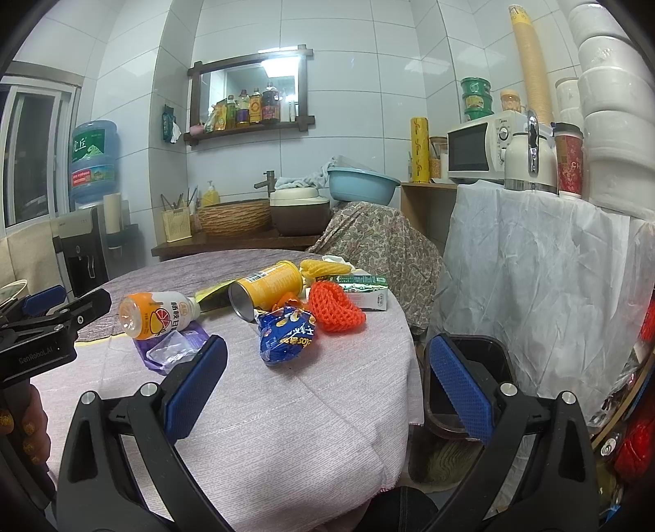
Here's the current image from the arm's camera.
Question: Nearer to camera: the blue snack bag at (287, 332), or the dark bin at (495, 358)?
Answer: The blue snack bag

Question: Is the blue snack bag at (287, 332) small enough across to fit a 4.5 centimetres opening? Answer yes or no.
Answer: No

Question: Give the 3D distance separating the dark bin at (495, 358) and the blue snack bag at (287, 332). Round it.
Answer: 53 centimetres

